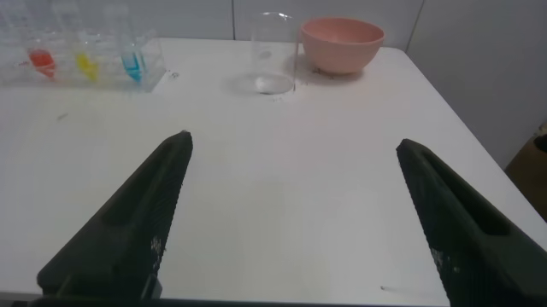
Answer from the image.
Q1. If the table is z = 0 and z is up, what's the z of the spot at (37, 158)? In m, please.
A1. 0.000 m

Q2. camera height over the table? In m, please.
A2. 0.228 m

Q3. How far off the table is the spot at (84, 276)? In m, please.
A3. 0.166 m

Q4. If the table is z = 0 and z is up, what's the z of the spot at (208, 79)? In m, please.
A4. 0.000 m

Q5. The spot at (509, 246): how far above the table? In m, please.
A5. 0.164 m

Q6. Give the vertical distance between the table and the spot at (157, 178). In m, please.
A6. 0.161 m

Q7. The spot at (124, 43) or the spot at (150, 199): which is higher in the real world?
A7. The spot at (150, 199)

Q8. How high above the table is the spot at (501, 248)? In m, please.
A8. 0.164 m

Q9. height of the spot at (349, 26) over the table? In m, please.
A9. 0.060 m

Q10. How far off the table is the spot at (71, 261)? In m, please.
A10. 0.165 m

